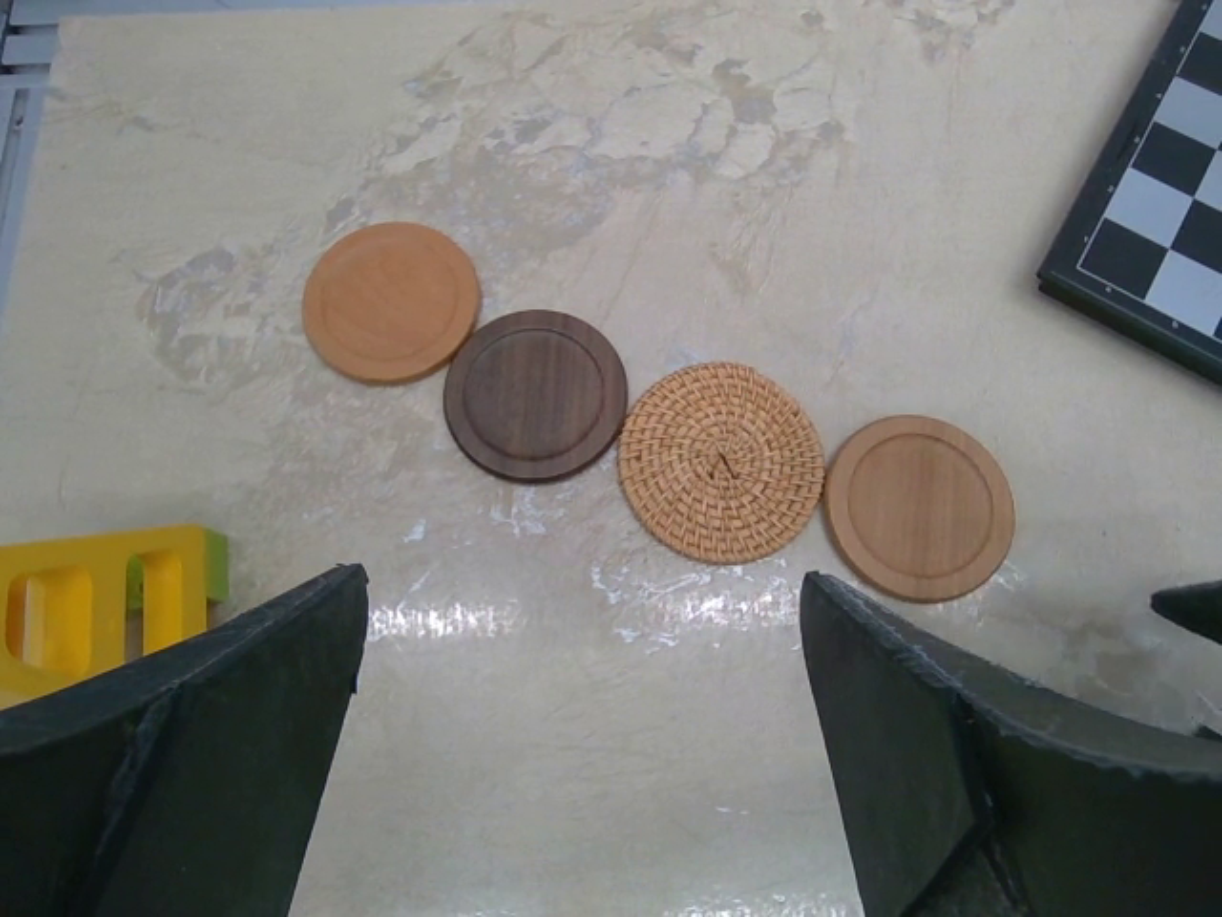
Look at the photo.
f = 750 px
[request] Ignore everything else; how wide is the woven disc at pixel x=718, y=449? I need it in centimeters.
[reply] 9.8 centimeters
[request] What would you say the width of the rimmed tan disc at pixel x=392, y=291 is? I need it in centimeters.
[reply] 8.9 centimeters
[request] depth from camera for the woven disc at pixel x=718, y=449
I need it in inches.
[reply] 14.0 inches
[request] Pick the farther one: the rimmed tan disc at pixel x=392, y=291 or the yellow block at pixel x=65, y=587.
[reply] The rimmed tan disc
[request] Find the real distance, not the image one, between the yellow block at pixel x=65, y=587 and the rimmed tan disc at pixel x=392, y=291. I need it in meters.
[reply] 0.198 meters
